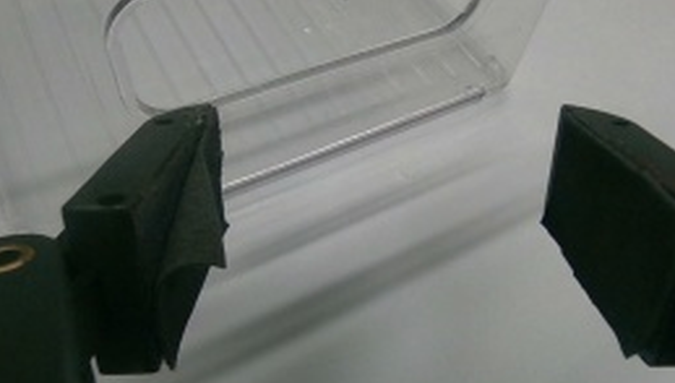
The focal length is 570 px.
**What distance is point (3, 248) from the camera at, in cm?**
Around 7.4 centimetres.

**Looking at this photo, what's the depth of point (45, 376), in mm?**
About 57 millimetres from the camera.

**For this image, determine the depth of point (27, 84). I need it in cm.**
Looks like 9.3 centimetres.

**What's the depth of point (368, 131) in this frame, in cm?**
It's roughly 16.8 centimetres from the lens.

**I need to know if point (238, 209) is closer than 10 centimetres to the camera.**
No

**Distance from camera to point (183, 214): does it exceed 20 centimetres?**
No

